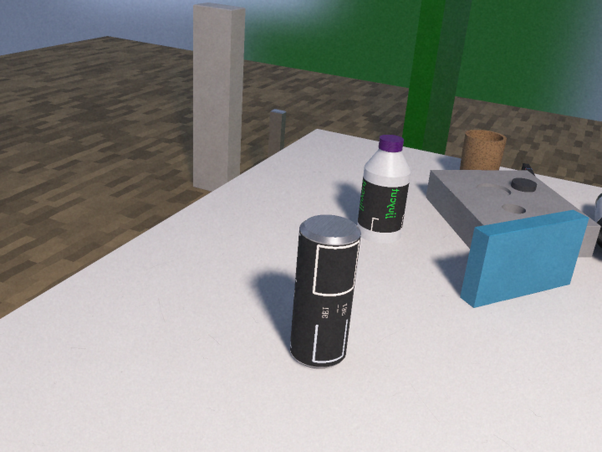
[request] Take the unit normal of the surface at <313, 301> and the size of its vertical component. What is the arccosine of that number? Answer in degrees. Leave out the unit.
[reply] 90
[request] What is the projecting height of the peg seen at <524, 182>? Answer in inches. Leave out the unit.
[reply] 0.3
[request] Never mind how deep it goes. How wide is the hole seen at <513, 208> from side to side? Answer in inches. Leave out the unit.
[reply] 1.2
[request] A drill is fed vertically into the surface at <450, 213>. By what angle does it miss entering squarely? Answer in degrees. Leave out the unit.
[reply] 90
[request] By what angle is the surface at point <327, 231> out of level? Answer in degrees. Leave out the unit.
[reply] 0
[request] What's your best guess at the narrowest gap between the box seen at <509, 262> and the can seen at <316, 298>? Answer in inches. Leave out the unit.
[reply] 6.7
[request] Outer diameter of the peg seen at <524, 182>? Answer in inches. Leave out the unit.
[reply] 1.4
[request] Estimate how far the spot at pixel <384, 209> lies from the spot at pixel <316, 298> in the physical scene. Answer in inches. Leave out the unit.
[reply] 11.2
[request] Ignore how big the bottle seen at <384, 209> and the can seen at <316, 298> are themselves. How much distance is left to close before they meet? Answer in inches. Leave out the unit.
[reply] 9.0
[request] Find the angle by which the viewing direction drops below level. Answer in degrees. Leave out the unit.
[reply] 25
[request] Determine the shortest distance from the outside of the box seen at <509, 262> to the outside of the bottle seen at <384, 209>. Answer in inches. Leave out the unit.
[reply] 5.5
